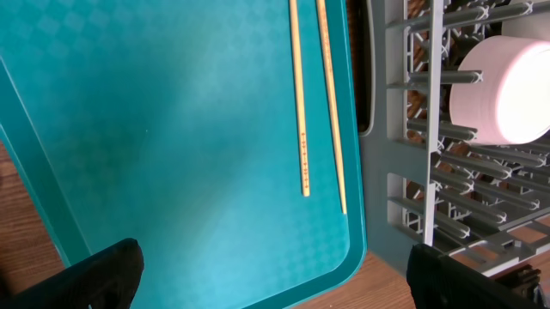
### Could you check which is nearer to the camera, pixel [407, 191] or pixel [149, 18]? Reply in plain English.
Pretty sure it's pixel [149, 18].

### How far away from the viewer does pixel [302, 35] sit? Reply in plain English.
Roughly 272 mm from the viewpoint.

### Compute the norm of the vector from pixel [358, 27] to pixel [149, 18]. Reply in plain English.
Straight line: 200 mm.

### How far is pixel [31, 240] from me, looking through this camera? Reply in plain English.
It's about 243 mm away.

